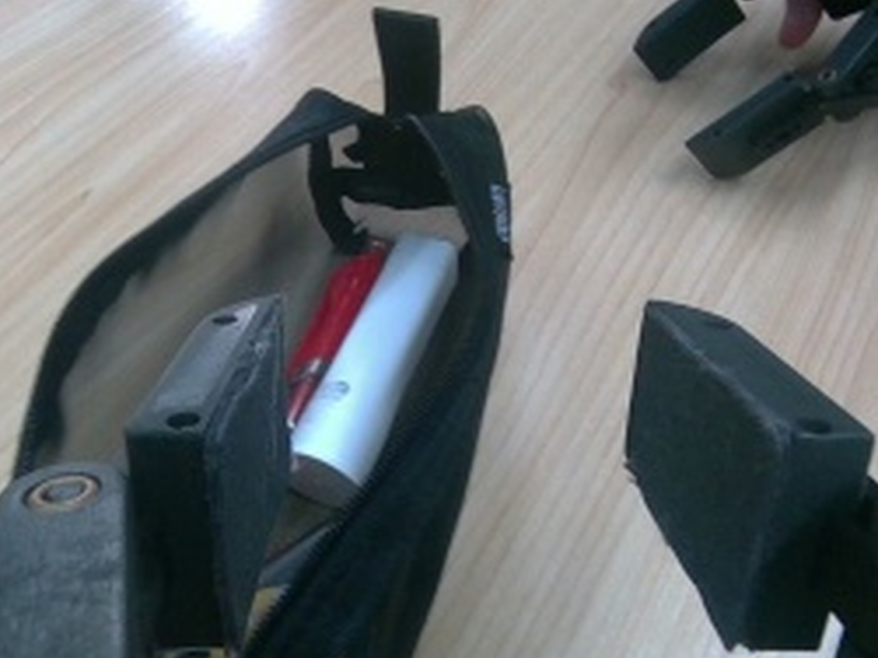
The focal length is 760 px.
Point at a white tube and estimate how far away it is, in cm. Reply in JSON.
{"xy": [383, 365], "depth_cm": 21.6}
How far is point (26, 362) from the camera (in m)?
0.253
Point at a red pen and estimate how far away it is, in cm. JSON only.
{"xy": [337, 327], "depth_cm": 23.0}
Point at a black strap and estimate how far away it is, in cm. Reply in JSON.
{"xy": [404, 64], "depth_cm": 22.0}
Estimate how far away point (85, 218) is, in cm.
29.3
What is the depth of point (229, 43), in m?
0.359
